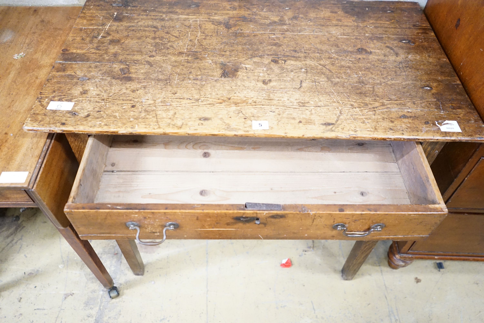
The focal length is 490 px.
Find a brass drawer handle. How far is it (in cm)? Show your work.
Position in the image: (150, 243)
Edges: (129, 229), (179, 225)
Apparent size = sqrt((179 - 129)**2 + (229 - 225)**2) = 50 px
Real size ~ 9.5 cm
Distance from the camera = focal length * real size / apparent size = 490 * 9.5 / 50 = 93.1 cm
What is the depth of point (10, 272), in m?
1.300
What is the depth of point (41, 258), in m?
1.330
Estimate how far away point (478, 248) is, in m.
1.267
